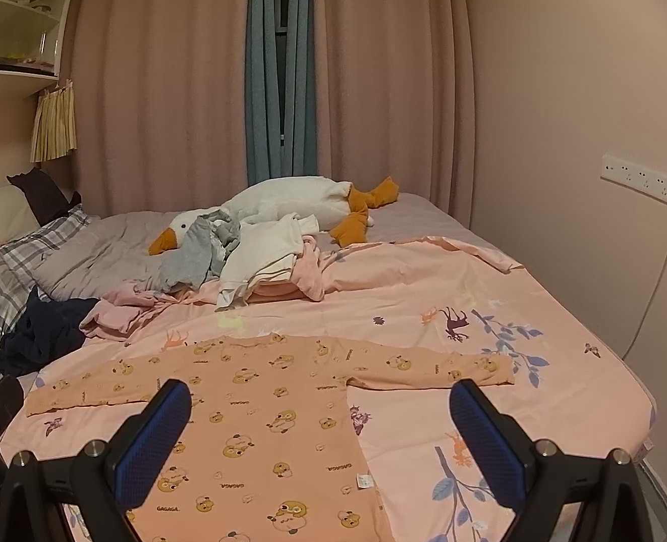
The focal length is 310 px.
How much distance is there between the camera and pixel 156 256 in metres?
0.917

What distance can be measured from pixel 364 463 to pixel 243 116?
1522 mm

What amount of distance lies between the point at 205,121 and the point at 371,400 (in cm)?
149.4

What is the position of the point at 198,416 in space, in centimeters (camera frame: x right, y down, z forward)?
(-22.7, 24.3, 44.4)

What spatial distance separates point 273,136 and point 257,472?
1.452 meters

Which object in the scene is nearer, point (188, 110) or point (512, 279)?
point (512, 279)

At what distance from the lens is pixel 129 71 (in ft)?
3.678

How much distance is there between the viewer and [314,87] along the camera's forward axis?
1.359 metres

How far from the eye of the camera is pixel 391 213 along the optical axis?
134.6 cm

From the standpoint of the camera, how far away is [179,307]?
0.780 metres

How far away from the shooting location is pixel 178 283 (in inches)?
30.60

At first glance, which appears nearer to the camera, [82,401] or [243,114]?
[82,401]

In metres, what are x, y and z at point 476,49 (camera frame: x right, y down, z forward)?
(0.848, -1.328, 1.342)

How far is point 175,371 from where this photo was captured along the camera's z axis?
549mm

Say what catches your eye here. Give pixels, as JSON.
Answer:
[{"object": "socket strip", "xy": [645, 177]}]

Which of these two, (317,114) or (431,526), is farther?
(317,114)

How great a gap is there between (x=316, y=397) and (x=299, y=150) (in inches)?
50.56

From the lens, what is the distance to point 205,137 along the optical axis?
1.385m
